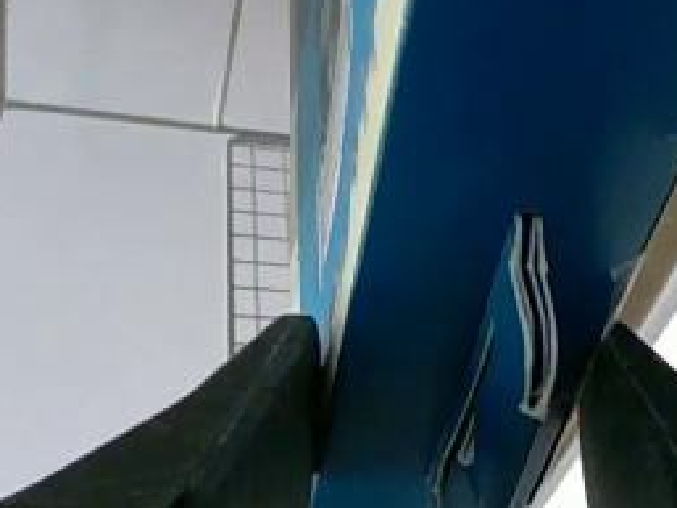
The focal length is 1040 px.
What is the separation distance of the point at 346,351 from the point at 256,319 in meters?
0.248

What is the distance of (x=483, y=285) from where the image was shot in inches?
4.51

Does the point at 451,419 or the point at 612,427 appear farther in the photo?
the point at 451,419

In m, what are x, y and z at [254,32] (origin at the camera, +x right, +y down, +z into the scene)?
(-0.032, -0.087, 0.409)

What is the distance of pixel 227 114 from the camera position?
43.1 cm

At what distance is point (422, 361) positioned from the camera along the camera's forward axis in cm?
12.4

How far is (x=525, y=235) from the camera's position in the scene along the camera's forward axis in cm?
10.6

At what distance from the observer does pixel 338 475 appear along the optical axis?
0.462ft

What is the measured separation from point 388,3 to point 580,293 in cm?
3.9

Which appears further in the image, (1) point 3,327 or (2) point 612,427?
(1) point 3,327

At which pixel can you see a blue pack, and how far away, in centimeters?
[512,40], 9.1 centimeters

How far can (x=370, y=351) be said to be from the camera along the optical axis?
0.406 feet

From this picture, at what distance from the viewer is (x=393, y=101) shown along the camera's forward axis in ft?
0.318

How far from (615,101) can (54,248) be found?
1.004 ft

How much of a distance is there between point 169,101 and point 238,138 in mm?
31

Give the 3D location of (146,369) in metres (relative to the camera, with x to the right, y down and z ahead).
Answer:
(-0.062, 0.037, 0.349)

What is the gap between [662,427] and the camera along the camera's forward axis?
95 millimetres

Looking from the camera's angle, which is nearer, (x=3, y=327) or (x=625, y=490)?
(x=625, y=490)
